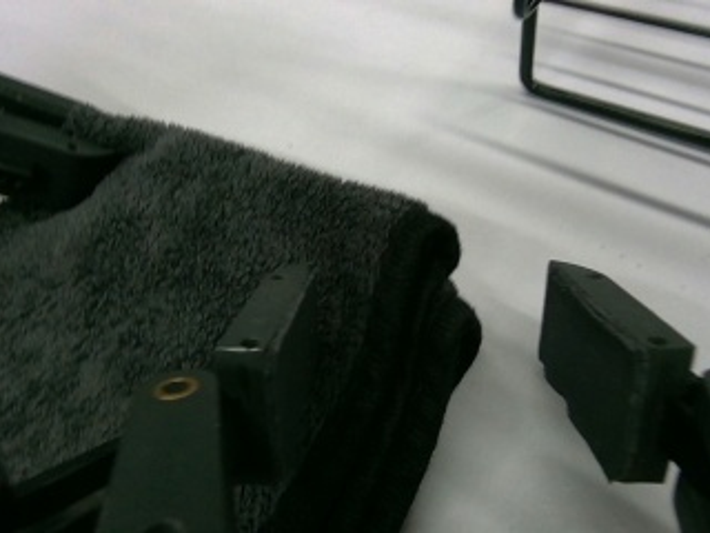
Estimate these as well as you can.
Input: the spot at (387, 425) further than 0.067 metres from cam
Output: Yes.
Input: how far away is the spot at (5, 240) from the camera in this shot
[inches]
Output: 6 inches.
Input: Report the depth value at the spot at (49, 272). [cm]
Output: 13 centimetres.
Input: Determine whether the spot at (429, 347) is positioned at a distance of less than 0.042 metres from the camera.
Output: No.
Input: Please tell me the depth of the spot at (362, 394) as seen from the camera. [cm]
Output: 10 centimetres.
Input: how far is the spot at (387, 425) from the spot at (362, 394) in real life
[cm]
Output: 1 centimetre.
